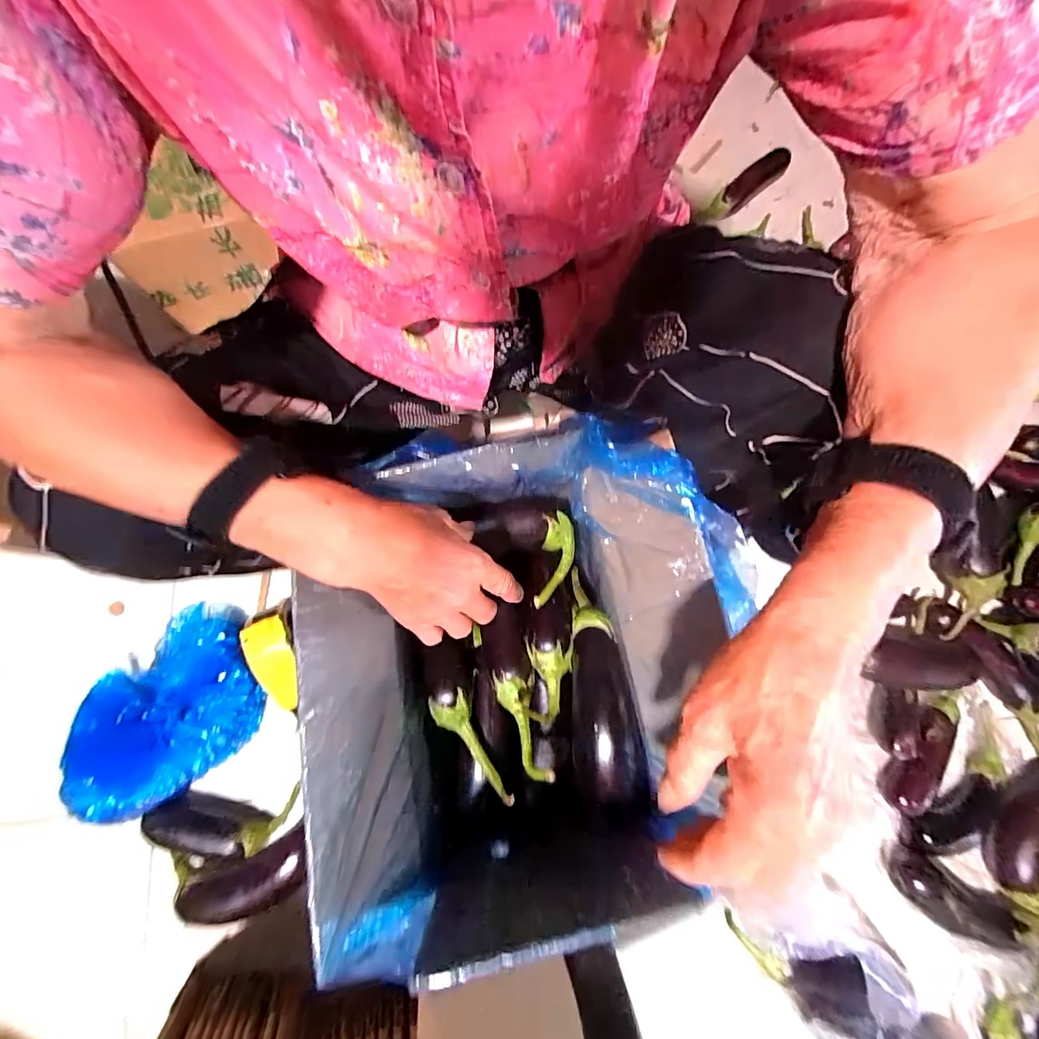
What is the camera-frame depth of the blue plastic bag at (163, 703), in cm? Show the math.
Opposite edges: (61, 802), (242, 652)
Real span across the line of sight ≈ 29.6 cm
Span in pixels = √((242 - 61)² + (802 - 652)²) = 235 px
Focal length ≈ 460 px
Distance from the camera = focal length · real span / span in pixels = 460 · 29.6 / 235 = 57.9 cm
